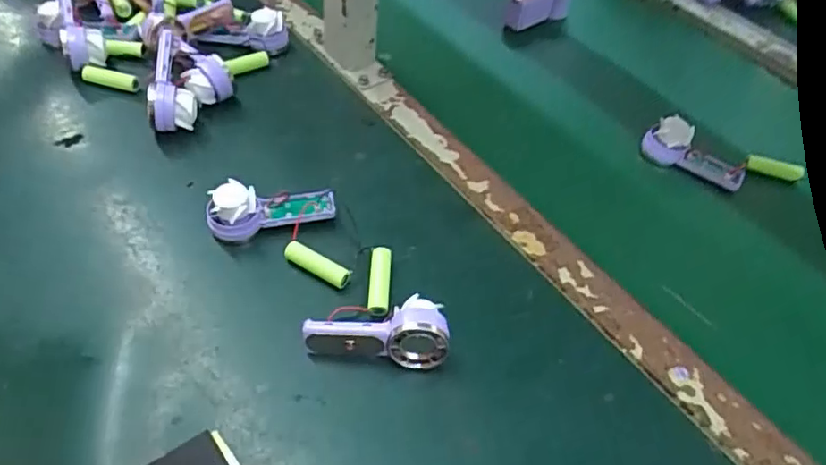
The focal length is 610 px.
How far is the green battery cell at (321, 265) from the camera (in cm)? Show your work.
Edges: (285, 247), (348, 282)
True size ≈ 5.2 cm
Size in the image = sqrt((348 - 285)^2 + (282 - 247)^2) = 72 px
Depth = focal length * true size / size in the image = 610 * 5.2 / 72 = 44.1 cm
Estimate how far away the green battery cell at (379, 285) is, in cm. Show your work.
Edges: (382, 246), (377, 315)
True size ≈ 4.9 cm
Size in the image = sqrt((382 - 377)^2 + (315 - 246)^2) = 69 px
Depth = focal length * true size / size in the image = 610 * 4.9 / 69 = 43.3 cm
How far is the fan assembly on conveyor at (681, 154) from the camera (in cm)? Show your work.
Edges: (651, 127), (736, 191)
True size ≈ 9.8 cm
Size in the image = sqrt((736 - 651)^2 + (191 - 127)^2) = 106 px
Depth = focal length * true size / size in the image = 610 * 9.8 / 106 = 56.4 cm
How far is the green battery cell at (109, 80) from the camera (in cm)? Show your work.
Edges: (80, 71), (138, 85)
True size ≈ 5.6 cm
Size in the image = sqrt((138 - 80)^2 + (85 - 71)^2) = 60 px
Depth = focal length * true size / size in the image = 610 * 5.6 / 60 = 56.9 cm
